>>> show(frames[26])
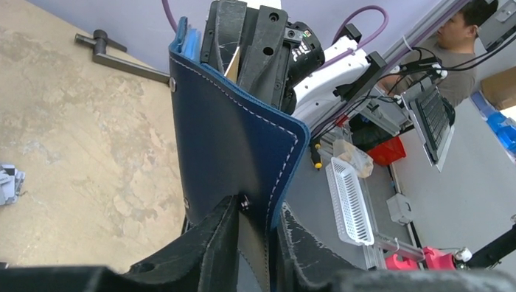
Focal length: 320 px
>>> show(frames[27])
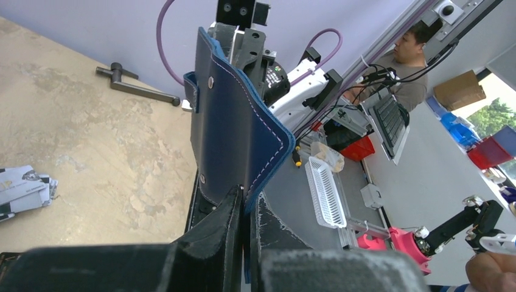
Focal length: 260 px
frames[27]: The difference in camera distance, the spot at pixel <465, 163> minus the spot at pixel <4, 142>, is 173.0 centimetres.
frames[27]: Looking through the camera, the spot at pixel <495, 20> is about 214.0 centimetres away.
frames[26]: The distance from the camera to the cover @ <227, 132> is 13.0 centimetres.
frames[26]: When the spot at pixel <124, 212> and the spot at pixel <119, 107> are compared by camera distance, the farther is the spot at pixel <119, 107>.
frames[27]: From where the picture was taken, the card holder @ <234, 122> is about 13.0 centimetres away.
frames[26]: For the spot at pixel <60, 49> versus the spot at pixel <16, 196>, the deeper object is the spot at pixel <60, 49>.
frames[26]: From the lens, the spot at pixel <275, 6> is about 26.4 centimetres away.
